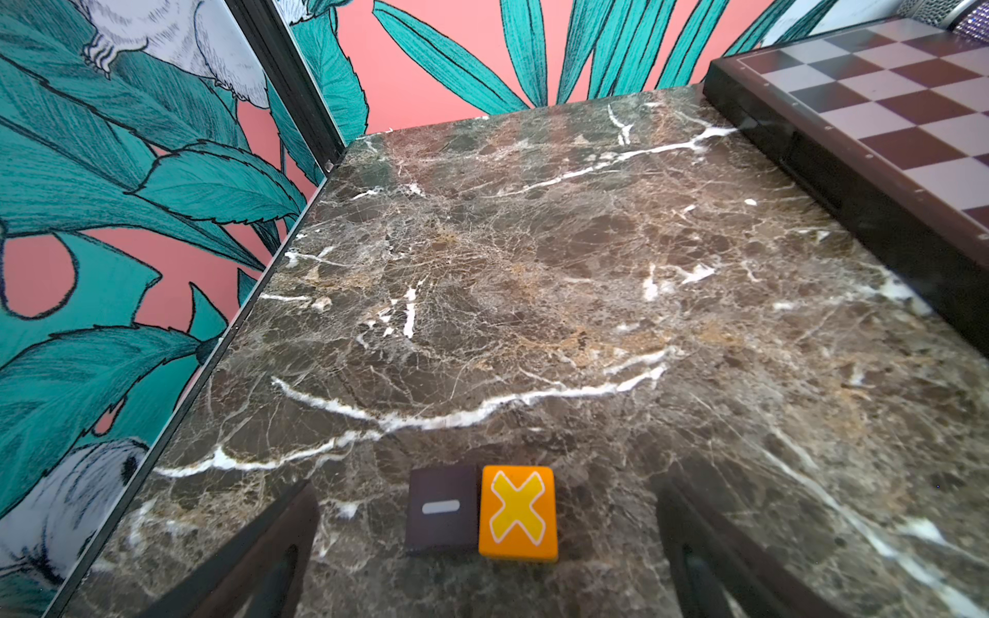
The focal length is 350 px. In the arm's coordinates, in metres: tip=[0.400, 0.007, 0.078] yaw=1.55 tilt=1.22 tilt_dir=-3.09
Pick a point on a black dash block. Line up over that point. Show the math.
Black dash block: pixel (441, 509)
Spot straight below the gripper: (508, 532)
Error right in the picture ≈ -0.027 m
Error up in the picture ≈ 0.009 m
Picture right, in the arm's axes = (cos(yaw), sin(yaw)) = (cos(1.55), sin(1.55)) = (0.021, 1.000)
Picture up, in the arm's axes = (-sin(yaw), cos(yaw)) = (-1.000, 0.021)
Move = error right × picture right + error up × picture up = -0.027 × (0.021, 1.000) + 0.009 × (-1.000, 0.021) = (-0.010, -0.027) m
Target = tip + move = (0.400, 0.007) + (-0.010, -0.027) = (0.390, -0.020) m
Length of the move = √((-0.010)² + (-0.027)²) = 0.029 m
Lined up already (within 0.02 m)? 0.029 ≥ 0.02, so no
